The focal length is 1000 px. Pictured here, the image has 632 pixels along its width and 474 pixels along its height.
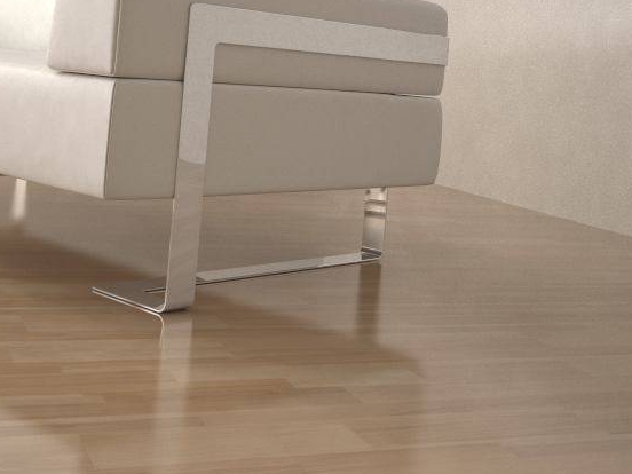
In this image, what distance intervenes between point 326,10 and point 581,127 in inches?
64.0

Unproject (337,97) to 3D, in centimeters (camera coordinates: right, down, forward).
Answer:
(4, -26, 189)

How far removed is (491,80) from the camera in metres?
3.68

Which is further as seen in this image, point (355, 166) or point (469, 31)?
point (469, 31)

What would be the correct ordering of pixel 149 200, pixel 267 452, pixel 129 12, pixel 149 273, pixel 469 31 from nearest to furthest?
pixel 267 452
pixel 129 12
pixel 149 273
pixel 149 200
pixel 469 31

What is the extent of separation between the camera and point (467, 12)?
3.81 m

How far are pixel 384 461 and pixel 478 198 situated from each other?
2.60 meters

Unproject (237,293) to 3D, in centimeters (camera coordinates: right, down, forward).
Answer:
(-14, 10, 186)

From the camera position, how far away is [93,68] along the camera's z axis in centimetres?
153

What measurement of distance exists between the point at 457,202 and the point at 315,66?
5.77 feet

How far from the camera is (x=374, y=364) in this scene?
4.94 ft

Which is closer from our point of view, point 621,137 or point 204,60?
point 204,60

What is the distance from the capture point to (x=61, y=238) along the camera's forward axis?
2.21 meters

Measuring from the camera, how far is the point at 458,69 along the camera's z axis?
3877 millimetres

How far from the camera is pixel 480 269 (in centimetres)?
231

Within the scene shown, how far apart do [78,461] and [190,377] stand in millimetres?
312

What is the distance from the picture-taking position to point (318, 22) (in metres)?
1.81

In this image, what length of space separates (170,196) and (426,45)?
731mm

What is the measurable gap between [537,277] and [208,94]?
97 cm

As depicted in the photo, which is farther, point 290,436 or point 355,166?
point 355,166

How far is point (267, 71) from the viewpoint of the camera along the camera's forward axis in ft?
5.72

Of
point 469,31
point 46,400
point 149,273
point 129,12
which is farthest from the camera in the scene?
point 469,31

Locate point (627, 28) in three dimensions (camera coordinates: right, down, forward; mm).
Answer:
(944, -624, 3018)
